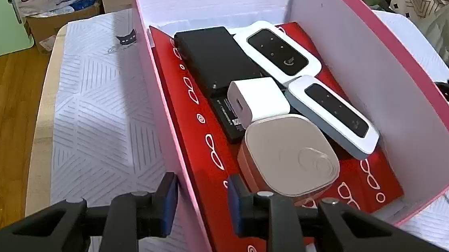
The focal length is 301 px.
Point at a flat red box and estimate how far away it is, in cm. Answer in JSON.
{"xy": [194, 113], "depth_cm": 26.0}
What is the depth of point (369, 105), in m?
0.266
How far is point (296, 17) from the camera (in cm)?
35.7
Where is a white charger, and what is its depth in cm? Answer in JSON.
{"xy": [257, 100], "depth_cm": 25.5}
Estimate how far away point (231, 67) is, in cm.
29.3
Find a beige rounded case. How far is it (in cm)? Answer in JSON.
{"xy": [291, 157], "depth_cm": 22.4}
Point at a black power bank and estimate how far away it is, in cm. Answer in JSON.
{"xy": [215, 52], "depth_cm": 30.3}
